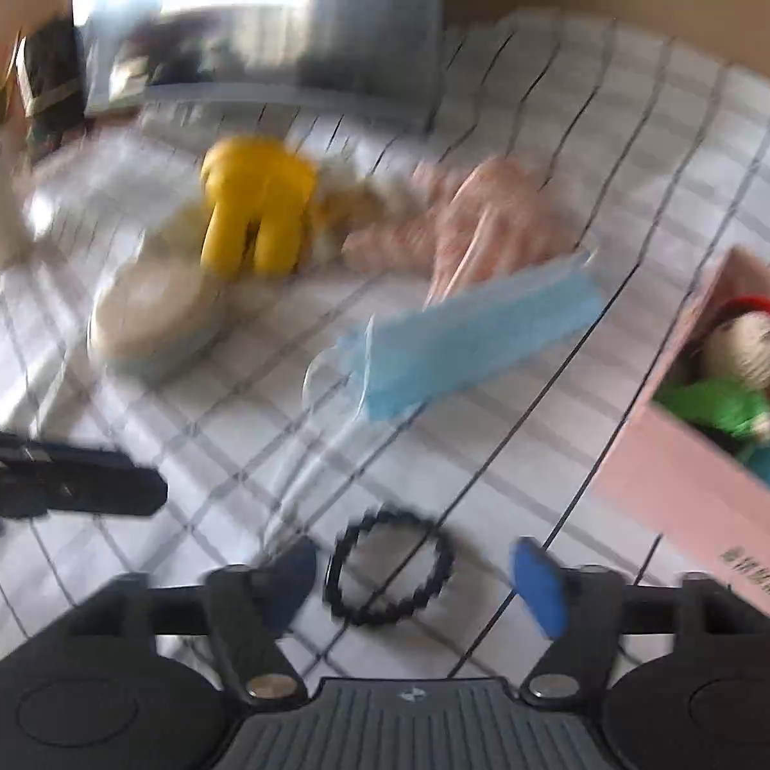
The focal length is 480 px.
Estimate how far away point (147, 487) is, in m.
0.124
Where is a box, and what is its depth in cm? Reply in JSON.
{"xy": [661, 470], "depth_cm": 19.6}
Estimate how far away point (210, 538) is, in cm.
21.3
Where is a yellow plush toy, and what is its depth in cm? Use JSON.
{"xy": [258, 187], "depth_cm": 29.2}
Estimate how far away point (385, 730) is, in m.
0.049
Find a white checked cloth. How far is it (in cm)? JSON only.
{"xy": [682, 158], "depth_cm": 26.6}
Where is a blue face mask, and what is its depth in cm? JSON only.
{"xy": [400, 363], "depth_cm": 24.8}
